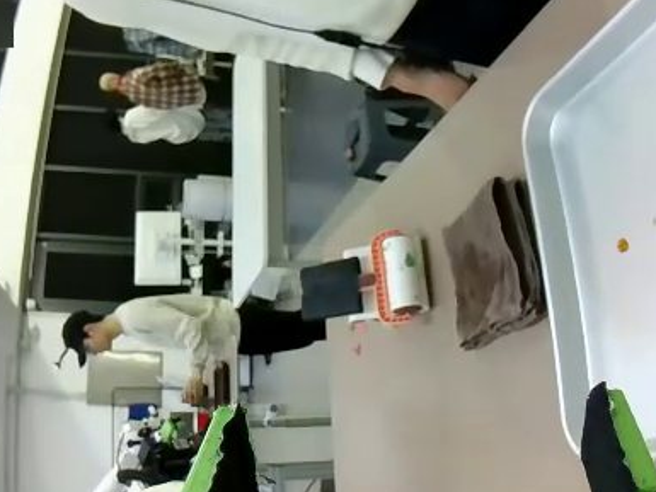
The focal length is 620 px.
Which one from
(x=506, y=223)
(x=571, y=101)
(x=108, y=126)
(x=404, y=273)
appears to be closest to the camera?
(x=571, y=101)

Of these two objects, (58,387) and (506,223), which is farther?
(58,387)

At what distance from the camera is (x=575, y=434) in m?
0.502

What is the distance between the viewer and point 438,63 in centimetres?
91.5

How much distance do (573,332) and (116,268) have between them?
21.333ft

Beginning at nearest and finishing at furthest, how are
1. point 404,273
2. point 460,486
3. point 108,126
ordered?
point 460,486 → point 404,273 → point 108,126

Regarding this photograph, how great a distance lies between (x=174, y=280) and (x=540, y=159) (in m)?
4.920

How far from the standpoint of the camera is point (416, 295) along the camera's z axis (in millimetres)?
815

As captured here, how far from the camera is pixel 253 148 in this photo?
2.263 metres

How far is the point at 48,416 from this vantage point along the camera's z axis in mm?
5535

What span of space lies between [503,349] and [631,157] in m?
0.265

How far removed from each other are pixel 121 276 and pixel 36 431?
1940 mm

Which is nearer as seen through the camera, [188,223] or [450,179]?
[450,179]

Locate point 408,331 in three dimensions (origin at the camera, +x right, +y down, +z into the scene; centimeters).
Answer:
(11.9, 12.6, 90.6)

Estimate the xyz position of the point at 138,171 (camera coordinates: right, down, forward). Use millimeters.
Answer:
(-2199, -872, 6980)

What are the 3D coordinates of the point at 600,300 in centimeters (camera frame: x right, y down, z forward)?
(24.2, 4.9, 51.6)

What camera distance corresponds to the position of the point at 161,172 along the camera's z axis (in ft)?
23.121

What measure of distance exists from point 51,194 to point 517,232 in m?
6.788

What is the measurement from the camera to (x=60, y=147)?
6760mm

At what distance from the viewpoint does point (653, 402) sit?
0.442 metres

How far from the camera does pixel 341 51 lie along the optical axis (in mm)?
882

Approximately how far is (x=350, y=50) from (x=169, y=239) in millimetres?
4728

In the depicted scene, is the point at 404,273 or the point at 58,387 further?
the point at 58,387
